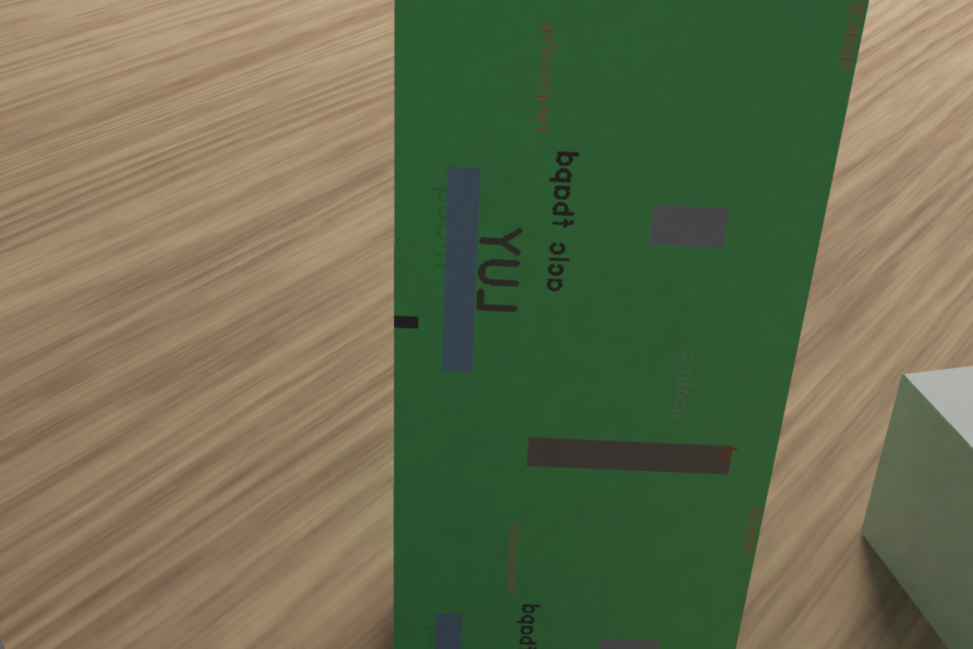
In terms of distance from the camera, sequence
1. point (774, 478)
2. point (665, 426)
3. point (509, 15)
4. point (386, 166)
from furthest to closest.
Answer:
point (386, 166)
point (774, 478)
point (665, 426)
point (509, 15)

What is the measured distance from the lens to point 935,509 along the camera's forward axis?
322 mm

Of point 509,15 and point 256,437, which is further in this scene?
point 256,437

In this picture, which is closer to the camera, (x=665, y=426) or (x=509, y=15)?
(x=509, y=15)

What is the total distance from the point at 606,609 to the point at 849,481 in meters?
0.16

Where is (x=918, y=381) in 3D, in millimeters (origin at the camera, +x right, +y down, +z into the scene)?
(113, 15, 328)

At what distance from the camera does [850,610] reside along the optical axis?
33.3 centimetres

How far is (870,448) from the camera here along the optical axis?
0.39m

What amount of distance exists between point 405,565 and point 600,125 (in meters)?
0.10

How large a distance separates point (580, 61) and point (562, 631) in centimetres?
11.7

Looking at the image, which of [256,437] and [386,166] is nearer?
[256,437]

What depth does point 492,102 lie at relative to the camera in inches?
7.38

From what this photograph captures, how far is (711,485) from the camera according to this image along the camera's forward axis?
22.6 cm

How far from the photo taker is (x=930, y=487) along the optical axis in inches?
12.71

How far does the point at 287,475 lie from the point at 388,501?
1.28 inches

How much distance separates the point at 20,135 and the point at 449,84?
43.8 centimetres

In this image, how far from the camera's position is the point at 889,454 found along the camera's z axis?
1.117 feet

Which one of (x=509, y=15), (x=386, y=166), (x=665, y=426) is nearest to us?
(x=509, y=15)

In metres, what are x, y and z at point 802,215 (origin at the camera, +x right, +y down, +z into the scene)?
(0.050, -0.017, 0.197)

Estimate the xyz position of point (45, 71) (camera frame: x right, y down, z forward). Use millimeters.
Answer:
(-225, -129, 637)

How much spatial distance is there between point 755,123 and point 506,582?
10.1 centimetres

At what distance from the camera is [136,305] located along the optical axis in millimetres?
449

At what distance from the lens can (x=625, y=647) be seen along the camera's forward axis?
0.812 ft
